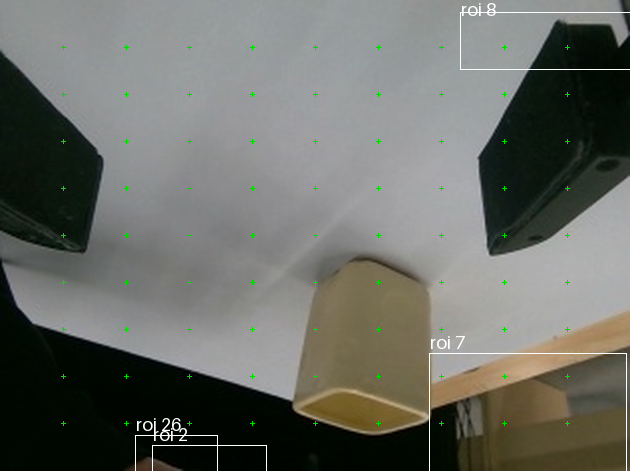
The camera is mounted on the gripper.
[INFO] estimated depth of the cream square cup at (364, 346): 0.297 meters
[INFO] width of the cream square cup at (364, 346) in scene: 0.098 meters
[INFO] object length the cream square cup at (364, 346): 0.138 meters
